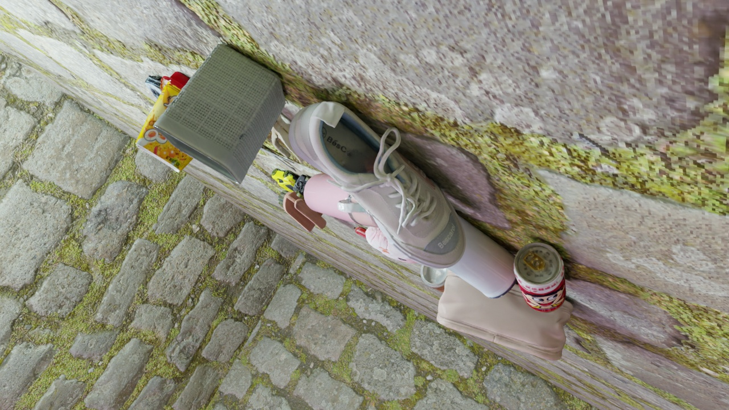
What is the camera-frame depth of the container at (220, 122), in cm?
56.7
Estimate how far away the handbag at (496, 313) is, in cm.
86.0
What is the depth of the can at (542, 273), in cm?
62.1
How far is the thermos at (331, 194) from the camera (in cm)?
77.1
